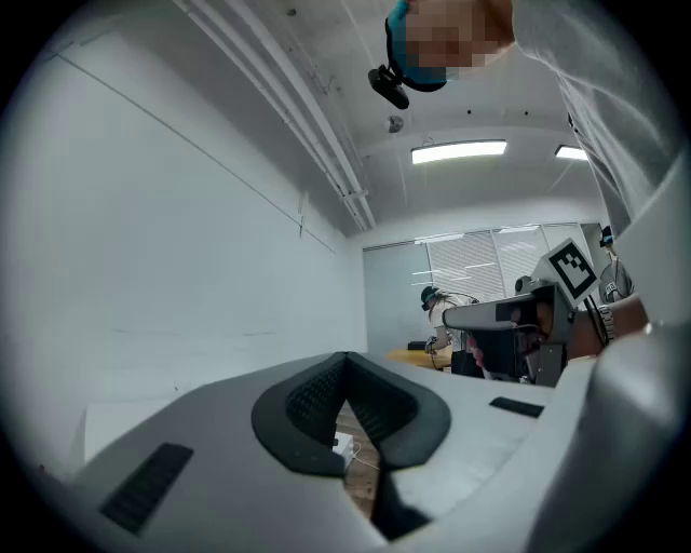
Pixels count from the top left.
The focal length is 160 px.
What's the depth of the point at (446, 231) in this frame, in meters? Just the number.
2.45
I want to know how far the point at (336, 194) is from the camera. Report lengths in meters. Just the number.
2.97
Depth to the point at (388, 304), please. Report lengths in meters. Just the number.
2.54
